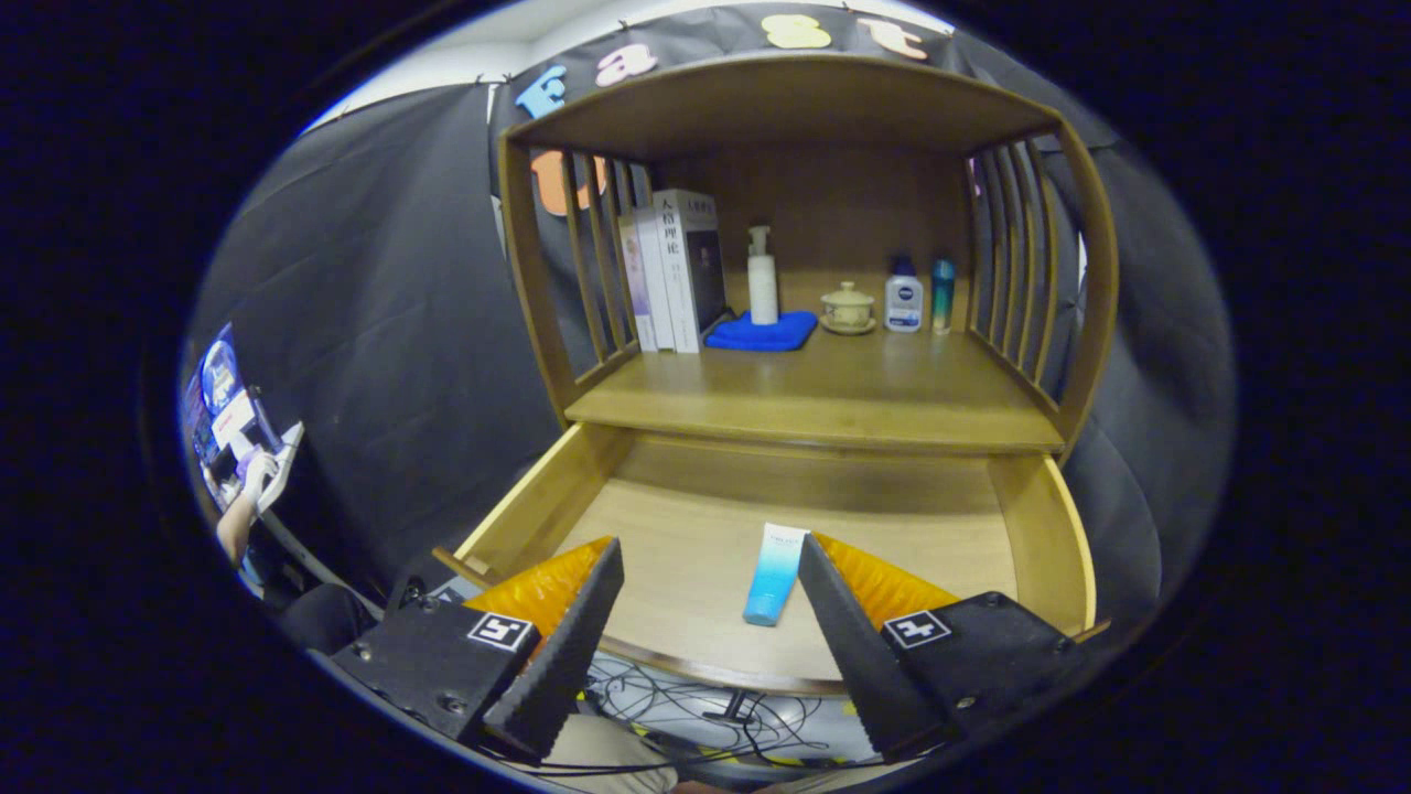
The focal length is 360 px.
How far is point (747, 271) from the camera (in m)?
0.57
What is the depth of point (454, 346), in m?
0.94
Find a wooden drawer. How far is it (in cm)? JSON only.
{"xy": [967, 519], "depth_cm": 28.6}
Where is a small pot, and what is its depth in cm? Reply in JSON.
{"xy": [844, 304], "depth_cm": 46.9}
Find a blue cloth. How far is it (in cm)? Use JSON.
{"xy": [736, 334], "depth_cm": 49.9}
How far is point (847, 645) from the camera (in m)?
0.07
